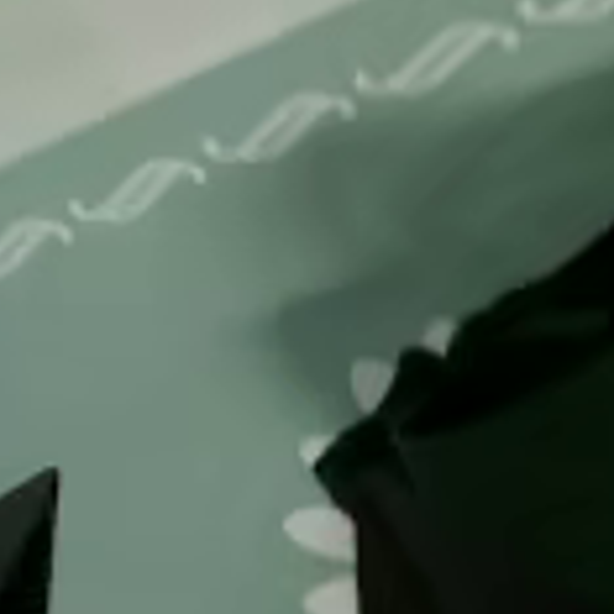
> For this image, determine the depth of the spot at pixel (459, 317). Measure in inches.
10.9
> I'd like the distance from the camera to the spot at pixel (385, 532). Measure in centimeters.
17.4
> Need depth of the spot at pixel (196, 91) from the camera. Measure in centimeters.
27.5
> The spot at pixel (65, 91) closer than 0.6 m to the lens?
yes
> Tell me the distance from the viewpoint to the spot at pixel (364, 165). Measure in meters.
0.272
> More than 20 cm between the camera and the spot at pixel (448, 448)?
yes
